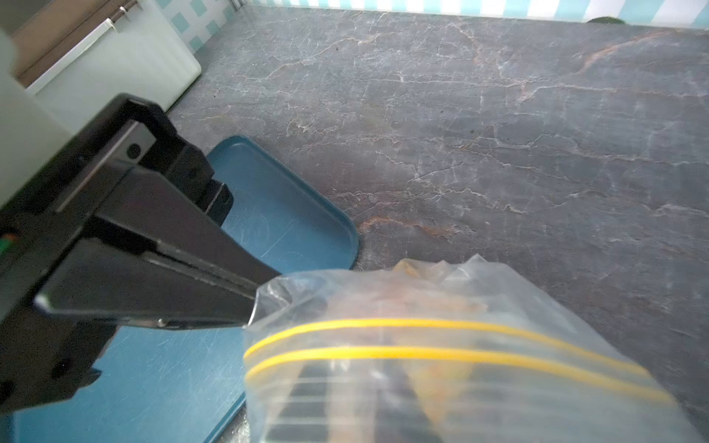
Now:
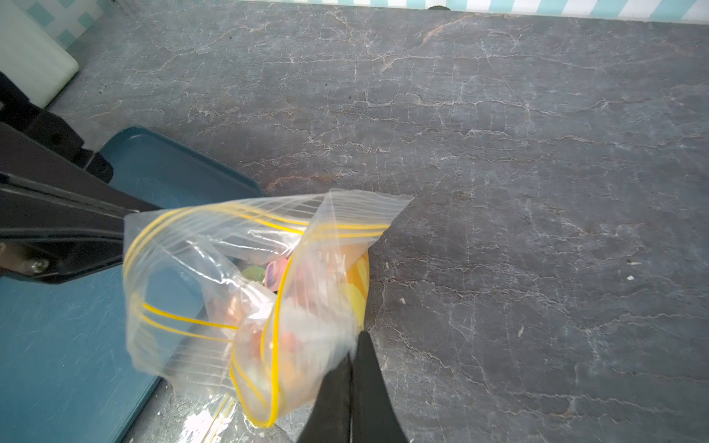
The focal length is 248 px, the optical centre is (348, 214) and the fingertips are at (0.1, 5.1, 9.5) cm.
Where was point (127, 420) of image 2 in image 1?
out of view
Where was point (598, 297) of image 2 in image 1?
out of view
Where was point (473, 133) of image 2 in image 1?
[672, 210]
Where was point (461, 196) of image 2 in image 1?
[646, 306]
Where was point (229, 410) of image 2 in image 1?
out of view
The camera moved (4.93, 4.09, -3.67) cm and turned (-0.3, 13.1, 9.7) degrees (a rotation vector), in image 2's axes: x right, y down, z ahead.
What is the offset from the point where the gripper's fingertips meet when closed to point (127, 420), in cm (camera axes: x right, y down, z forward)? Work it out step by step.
Match in image 1: out of view, so can't triangulate
Depth: about 19.7 cm
Right of the camera: about -17.5 cm
Down from the camera: about 15.3 cm
From the fingertips = (right, down, depth) - fingertips = (-17.5, 15.3, 19.7) - (0.1, 5.1, 9.5) = (-17.6, 10.2, 10.2) cm
If I closed now, would that point be between the fingertips? no
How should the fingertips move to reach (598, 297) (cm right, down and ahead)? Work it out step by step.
Match in image 1: out of view, so can't triangulate
Depth: about 18.4 cm
Right of the camera: about 18.6 cm
Down from the camera: about 5.8 cm
From the fingertips = (right, down, depth) - fingertips = (18.6, 5.8, 18.4) - (0.1, 5.1, 9.5) = (18.5, 0.7, 8.9) cm
If I closed now, would that point be between the fingertips? no
